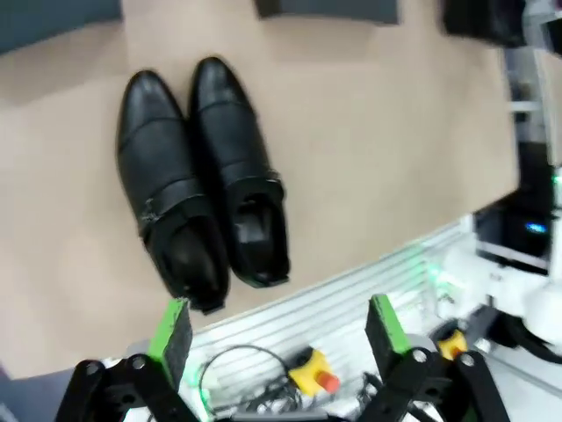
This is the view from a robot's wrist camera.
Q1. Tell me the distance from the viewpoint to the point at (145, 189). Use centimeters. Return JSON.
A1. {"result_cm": 29.4}

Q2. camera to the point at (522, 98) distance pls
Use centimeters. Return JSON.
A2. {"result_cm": 133.5}

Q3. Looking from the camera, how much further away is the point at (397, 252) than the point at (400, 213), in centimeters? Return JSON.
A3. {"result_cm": 20.1}

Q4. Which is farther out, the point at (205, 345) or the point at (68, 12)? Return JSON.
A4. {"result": "point at (205, 345)"}

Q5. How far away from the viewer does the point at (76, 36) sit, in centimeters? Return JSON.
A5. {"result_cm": 28.2}

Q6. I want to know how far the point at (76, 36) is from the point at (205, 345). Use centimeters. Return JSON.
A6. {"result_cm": 54.0}

